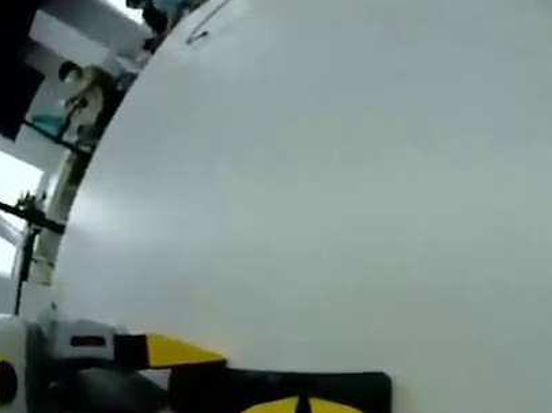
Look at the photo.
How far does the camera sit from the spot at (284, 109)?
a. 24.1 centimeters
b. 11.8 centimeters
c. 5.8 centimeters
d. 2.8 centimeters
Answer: a.
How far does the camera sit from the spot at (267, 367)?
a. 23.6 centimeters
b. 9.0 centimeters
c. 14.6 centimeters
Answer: c.
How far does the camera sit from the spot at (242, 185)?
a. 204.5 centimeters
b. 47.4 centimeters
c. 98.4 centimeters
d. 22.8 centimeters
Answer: d.
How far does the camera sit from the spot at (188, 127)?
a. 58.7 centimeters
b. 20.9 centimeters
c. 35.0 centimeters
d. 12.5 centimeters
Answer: c.
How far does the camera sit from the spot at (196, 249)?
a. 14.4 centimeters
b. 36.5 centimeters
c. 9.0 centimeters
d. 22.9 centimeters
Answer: d.
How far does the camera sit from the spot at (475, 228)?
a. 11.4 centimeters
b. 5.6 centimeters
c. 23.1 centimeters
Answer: a.
